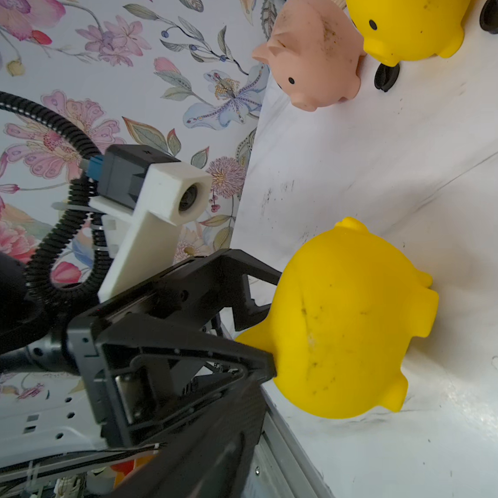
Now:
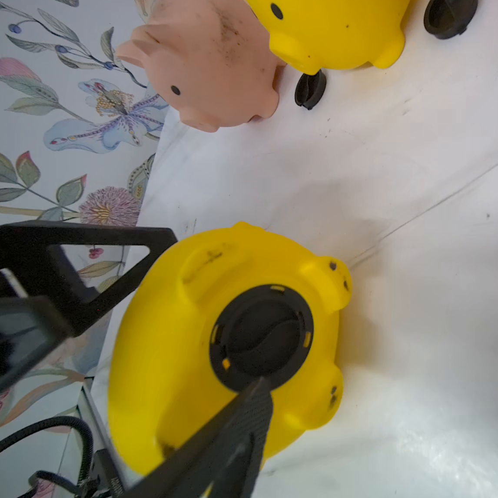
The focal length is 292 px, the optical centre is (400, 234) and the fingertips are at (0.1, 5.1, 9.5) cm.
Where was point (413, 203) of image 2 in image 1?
[463, 162]
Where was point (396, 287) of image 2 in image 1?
[449, 222]
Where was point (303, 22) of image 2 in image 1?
[390, 31]
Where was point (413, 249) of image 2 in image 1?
[462, 195]
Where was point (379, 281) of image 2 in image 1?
[436, 219]
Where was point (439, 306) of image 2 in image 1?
[478, 233]
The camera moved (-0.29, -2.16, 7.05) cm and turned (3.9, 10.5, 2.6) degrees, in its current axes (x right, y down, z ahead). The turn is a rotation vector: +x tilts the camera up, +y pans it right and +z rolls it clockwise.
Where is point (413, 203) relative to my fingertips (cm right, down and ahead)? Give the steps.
Match in image 1: (463, 162)
Lens distortion: small, but non-square pixels can throw off triangulation
Depth by eye: about 17.3 cm
Right of the camera = (x - centre x) * depth / focal length = (413 - 400) * 17.3 / 292 = 0.8 cm
Down from the camera = (y - centre y) * depth / focal length = (203 - 234) * 17.3 / 292 = -1.8 cm
Offset = (right, down, depth) - fingertips = (0.8, -1.8, 17.3) - (0.1, 5.1, 9.5) = (0.7, -6.9, 7.8) cm
Would closing now pinch that exact spot? no
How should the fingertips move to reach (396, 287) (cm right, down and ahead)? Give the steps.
Match in image 1: (449, 222)
Lens distortion: small, but non-square pixels can throw off triangulation
Depth by eye: about 16.8 cm
Right of the camera: about -0.2 cm
Down from the camera: about 2.8 cm
Offset = (right, down, depth) - fingertips = (-0.2, 2.8, 16.8) - (0.1, 5.1, 9.5) = (-0.3, -2.3, 7.3) cm
Would closing now pinch that exact spot? no
